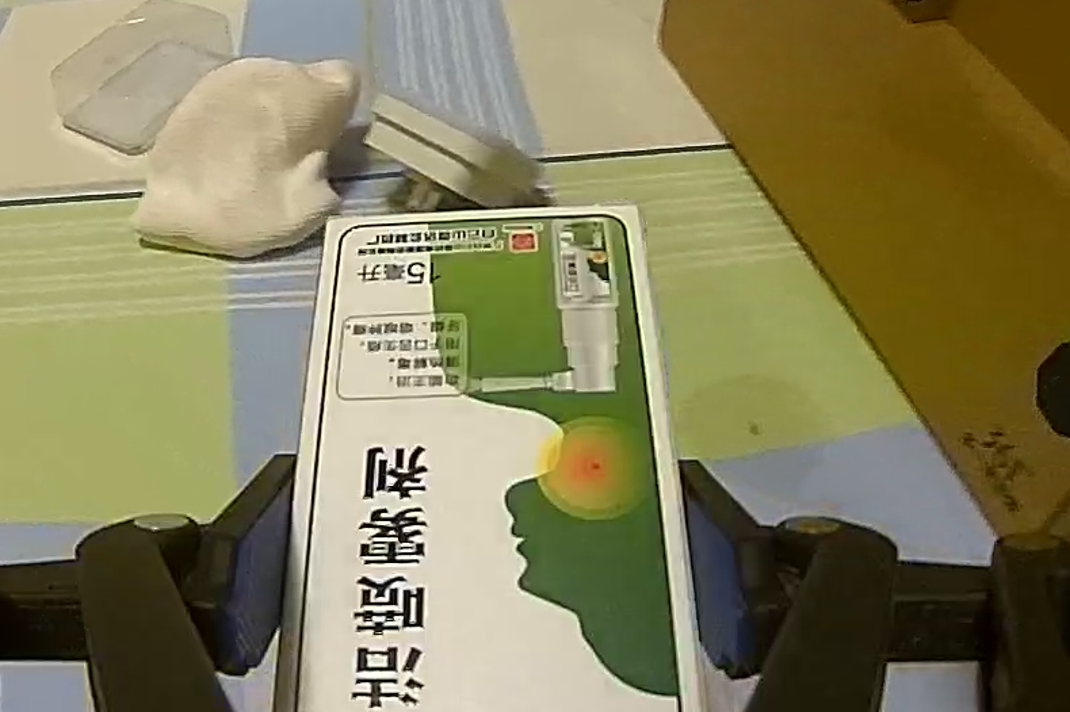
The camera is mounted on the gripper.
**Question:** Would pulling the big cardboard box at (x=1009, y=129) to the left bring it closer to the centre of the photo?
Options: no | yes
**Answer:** yes

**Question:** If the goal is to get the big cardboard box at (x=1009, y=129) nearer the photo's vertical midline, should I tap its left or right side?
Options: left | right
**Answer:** right

